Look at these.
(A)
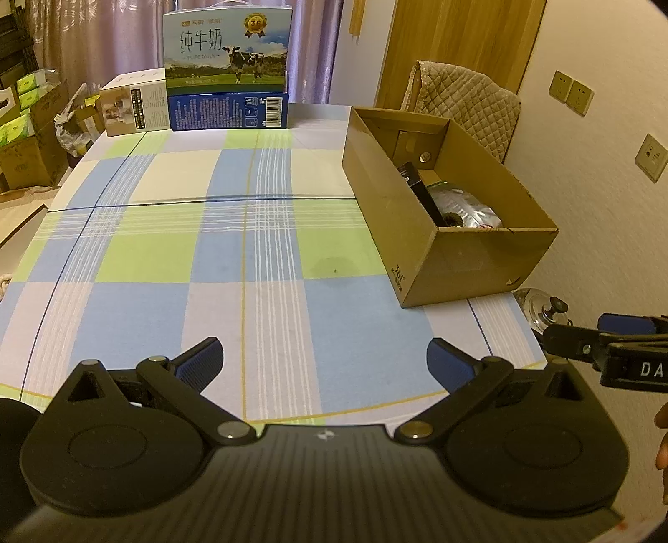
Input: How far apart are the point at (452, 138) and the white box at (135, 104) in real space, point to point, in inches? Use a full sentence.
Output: In the real scene, the point at (452, 138) and the white box at (135, 104) are separated by 26.9 in, point to point.
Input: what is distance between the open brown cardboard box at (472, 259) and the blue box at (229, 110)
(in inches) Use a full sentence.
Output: Between the open brown cardboard box at (472, 259) and the blue box at (229, 110), the distance is 22.5 in.
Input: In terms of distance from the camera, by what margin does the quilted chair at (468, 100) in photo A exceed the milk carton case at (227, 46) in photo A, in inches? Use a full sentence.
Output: The range offset of the quilted chair at (468, 100) in photo A beyond the milk carton case at (227, 46) in photo A is 10.8 in.
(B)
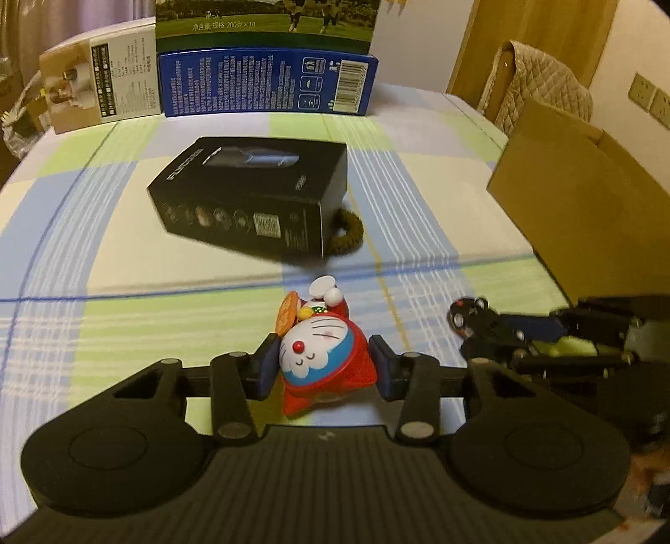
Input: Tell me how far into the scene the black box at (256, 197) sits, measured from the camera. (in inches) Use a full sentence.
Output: The black box at (256, 197) has a depth from the camera of 6.6 in.
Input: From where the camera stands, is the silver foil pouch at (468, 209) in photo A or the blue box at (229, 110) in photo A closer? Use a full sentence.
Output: Of the silver foil pouch at (468, 209) in photo A and the blue box at (229, 110) in photo A, nearest the camera position is the silver foil pouch.
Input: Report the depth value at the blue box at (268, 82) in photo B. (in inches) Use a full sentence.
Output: Relative to the camera, the blue box at (268, 82) in photo B sits at a depth of 13.0 in.
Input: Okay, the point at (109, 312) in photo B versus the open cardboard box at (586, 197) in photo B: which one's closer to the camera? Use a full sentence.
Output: For the point at (109, 312) in photo B versus the open cardboard box at (586, 197) in photo B, closer to the camera is the point at (109, 312) in photo B.
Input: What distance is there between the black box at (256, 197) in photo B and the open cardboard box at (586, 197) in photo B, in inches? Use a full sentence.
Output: From the black box at (256, 197) in photo B to the open cardboard box at (586, 197) in photo B it is 10.3 in.
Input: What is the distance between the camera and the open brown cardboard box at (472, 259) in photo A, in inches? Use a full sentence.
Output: The open brown cardboard box at (472, 259) in photo A is at a depth of 12.6 in.
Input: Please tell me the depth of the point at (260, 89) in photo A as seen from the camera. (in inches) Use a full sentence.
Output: The point at (260, 89) in photo A has a depth from the camera of 22.8 in.
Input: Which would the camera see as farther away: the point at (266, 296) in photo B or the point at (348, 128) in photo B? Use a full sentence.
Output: Of the pair the point at (266, 296) in photo B and the point at (348, 128) in photo B, the one farther out is the point at (348, 128) in photo B.
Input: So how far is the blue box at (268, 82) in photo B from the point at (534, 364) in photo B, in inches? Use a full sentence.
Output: The real-world distance between the blue box at (268, 82) in photo B and the point at (534, 364) in photo B is approximately 15.0 in.
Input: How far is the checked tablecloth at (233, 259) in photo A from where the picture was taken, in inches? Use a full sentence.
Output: The camera is separated from the checked tablecloth at (233, 259) in photo A by 15.4 in.
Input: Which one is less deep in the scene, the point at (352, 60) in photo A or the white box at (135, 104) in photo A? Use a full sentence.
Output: Between the point at (352, 60) in photo A and the white box at (135, 104) in photo A, the one that comes first in depth is the white box at (135, 104) in photo A.
